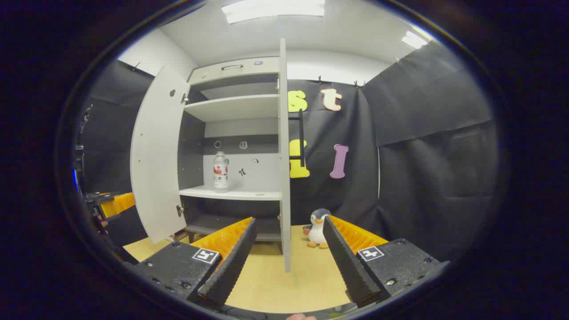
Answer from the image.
depth of the surface at (330, 193) (inches) = 41.4
measured distance the surface at (338, 195) to the surface at (338, 94) (inches) = 38.2
camera-nearest of the surface at (202, 92) and the surface at (338, 94) = surface at (202, 92)
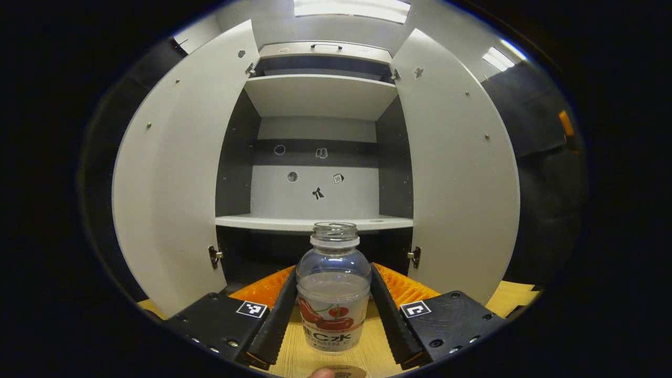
depth of the surface at (434, 100) (inches) = 9.7
measured distance the surface at (433, 300) to the surface at (434, 100) (inches) = 14.3
camera-nearest of the surface at (416, 149) and the surface at (403, 302) = surface at (403, 302)
